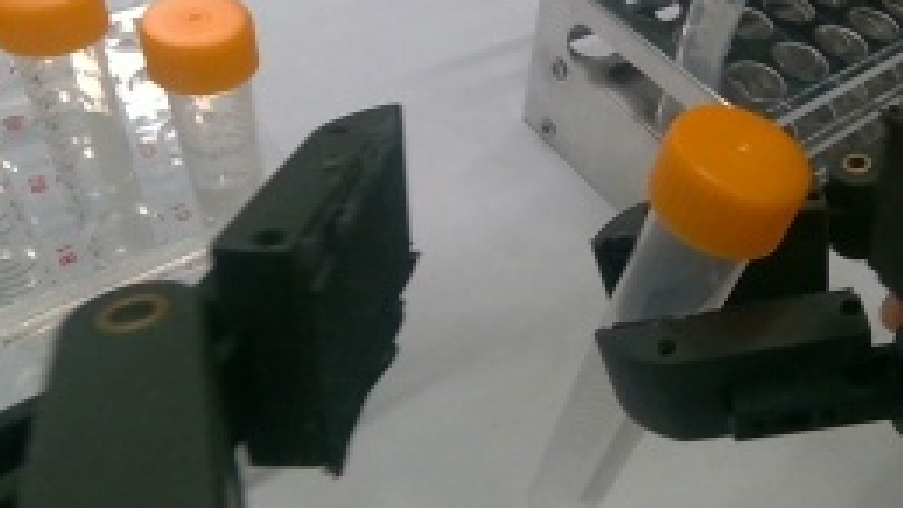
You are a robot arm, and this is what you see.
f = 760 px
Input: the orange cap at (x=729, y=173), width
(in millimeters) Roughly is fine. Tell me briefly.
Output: Best guess: 19mm.
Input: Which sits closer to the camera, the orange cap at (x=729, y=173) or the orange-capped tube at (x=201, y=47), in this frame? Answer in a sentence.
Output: The orange cap is closer to the camera.
